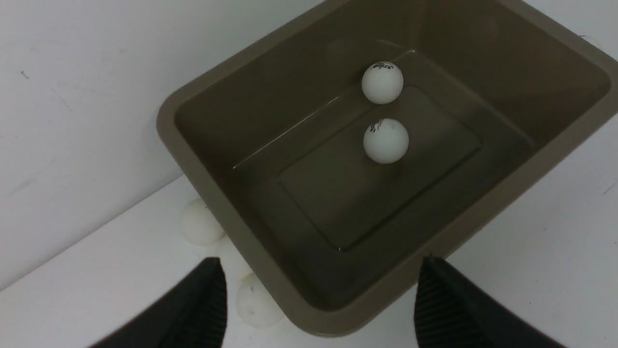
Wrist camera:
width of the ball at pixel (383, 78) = 1.5 inches
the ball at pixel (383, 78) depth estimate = 15.6 inches
